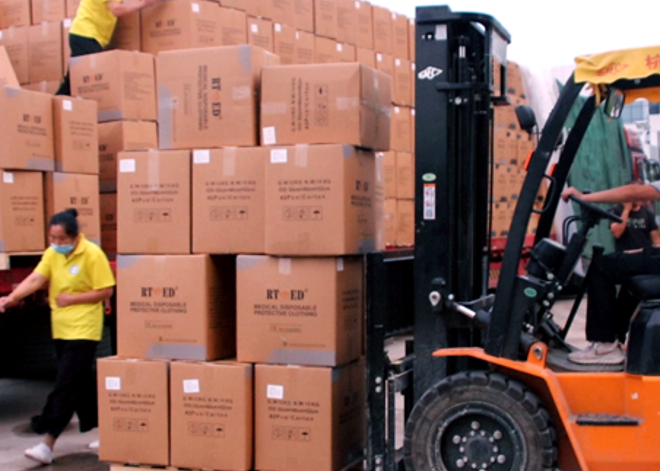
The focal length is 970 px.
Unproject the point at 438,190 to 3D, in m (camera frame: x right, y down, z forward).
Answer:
(0.53, -0.22, 4.70)

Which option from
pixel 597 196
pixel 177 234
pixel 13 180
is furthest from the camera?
pixel 13 180

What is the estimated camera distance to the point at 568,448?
4.42 meters

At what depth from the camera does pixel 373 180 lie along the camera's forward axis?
16.7 ft

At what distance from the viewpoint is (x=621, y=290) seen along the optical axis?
455 centimetres

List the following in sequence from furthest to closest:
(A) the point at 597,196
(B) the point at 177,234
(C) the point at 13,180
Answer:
(C) the point at 13,180
(B) the point at 177,234
(A) the point at 597,196

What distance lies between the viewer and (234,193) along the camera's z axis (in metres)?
4.98

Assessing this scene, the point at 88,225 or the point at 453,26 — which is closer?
the point at 453,26

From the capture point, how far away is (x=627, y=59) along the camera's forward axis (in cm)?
406

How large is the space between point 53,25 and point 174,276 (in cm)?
359

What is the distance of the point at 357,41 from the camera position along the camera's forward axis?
369 inches

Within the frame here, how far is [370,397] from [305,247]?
0.80m

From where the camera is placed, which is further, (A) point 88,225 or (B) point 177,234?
(A) point 88,225

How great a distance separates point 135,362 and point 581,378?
91.3 inches

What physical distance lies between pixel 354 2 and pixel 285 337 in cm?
528

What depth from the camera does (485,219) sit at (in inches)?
194

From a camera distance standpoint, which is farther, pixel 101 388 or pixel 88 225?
pixel 88 225

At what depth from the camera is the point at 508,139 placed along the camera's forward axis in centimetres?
1182

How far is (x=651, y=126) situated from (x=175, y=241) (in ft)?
170

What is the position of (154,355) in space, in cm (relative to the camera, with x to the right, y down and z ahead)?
(-93, 63, 515)

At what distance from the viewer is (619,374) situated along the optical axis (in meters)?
4.26

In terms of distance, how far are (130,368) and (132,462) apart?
1.63ft

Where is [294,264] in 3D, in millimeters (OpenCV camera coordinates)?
(-178, 145, 4831)
